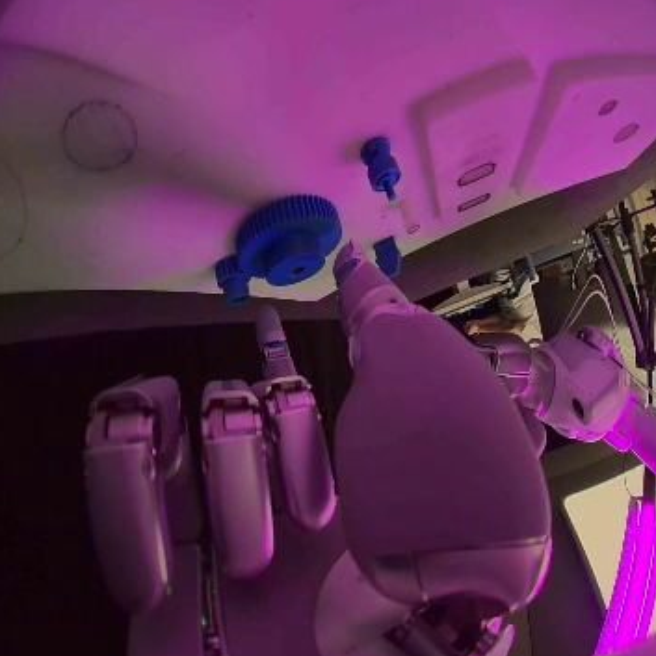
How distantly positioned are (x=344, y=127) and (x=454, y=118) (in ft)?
0.14

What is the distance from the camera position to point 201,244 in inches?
4.87

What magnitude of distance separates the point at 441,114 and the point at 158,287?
0.17 metres

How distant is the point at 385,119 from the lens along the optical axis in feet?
0.28

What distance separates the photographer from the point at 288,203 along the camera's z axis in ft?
0.38

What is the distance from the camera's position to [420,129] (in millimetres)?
90

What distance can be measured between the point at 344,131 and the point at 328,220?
0.04 m

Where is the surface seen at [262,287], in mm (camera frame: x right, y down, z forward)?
(-56, -29, 212)

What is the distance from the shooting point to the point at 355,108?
0.260ft

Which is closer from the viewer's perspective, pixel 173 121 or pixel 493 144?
pixel 173 121

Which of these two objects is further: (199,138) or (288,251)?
(288,251)

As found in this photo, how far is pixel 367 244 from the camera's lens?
20.2 centimetres

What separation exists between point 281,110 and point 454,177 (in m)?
0.10

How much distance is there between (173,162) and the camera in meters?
0.07

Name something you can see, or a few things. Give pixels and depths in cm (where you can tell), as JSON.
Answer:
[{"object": "board", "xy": [272, 41]}, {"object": "blue gear", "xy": [287, 244], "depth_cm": 12.7}, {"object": "blue peg", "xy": [383, 162], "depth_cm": 9.7}]

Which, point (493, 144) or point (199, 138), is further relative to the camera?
point (493, 144)

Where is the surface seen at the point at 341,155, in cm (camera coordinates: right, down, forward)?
(0.5, -6.1, 10.1)

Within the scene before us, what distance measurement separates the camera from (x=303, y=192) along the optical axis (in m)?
0.12
